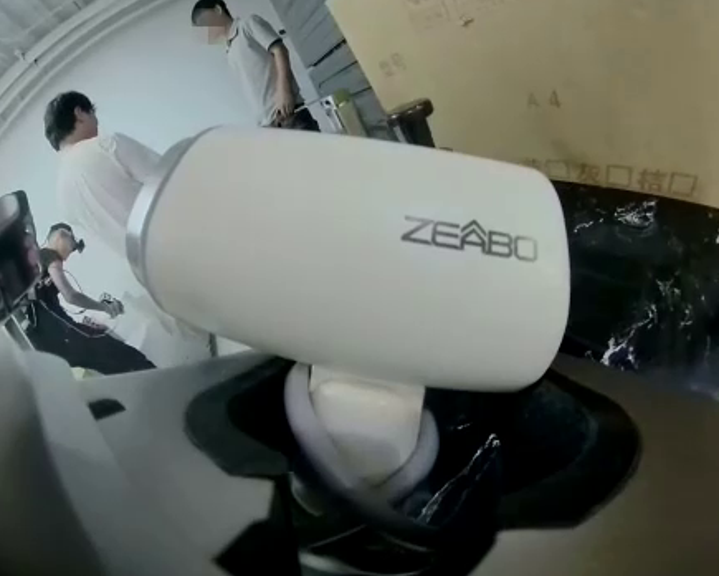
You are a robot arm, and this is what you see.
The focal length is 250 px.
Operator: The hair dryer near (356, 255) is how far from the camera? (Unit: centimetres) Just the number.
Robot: 6
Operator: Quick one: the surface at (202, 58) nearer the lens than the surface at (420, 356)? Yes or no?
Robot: no
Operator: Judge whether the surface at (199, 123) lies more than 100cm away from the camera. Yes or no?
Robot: yes
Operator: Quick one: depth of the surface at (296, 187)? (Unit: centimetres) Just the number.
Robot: 6
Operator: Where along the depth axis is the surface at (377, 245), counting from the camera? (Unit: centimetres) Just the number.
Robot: 6
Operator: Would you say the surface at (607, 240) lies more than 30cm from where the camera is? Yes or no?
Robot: no
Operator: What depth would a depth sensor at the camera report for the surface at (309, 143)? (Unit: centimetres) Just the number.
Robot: 7
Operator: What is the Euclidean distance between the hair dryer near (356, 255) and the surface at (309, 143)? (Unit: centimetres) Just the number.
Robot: 4
